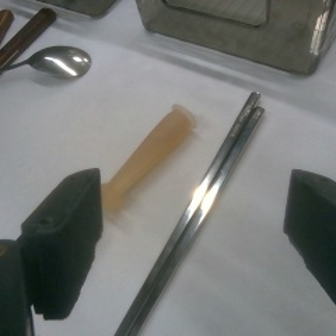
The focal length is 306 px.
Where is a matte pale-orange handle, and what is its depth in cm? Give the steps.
Pixel: (150, 154)
Edge pixels: (135, 149), (156, 168)
Apparent size = sqrt((156 - 135)^2 + (168 - 149)^2) = 28 px
True size: about 1.8 cm
Distance = focal length * true size / apparent size = 306 * 1.8 / 28 = 19.7 cm
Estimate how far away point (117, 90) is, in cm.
24.1
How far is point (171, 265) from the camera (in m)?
0.166
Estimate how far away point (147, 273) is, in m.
0.167
